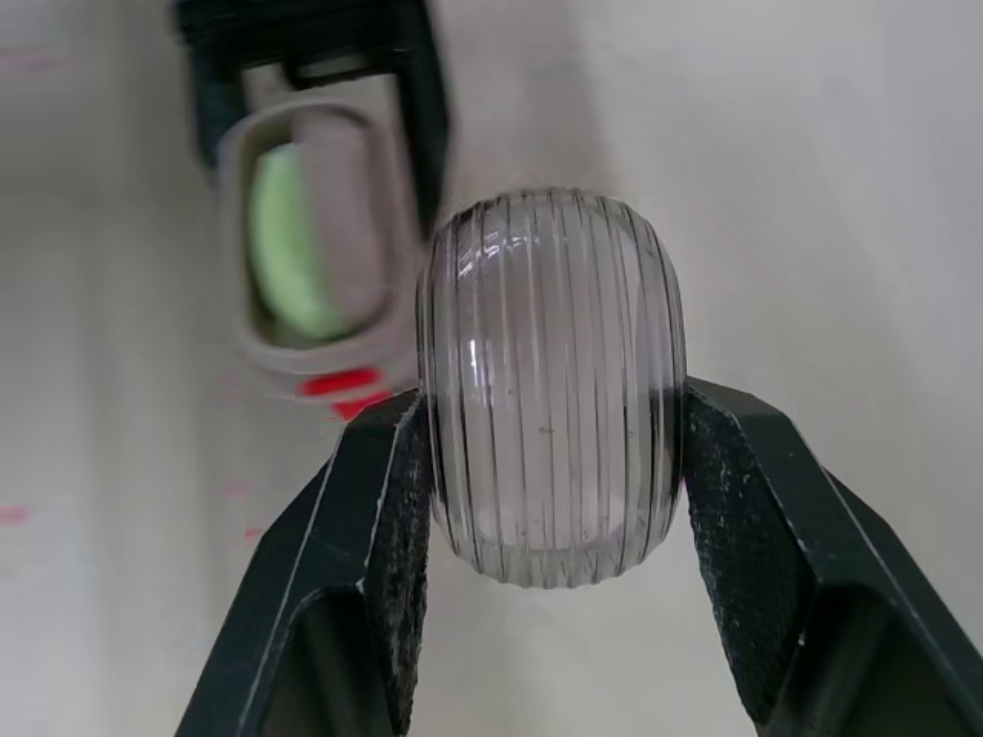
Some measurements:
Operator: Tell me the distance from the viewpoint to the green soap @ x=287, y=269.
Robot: Around 5.6 inches.
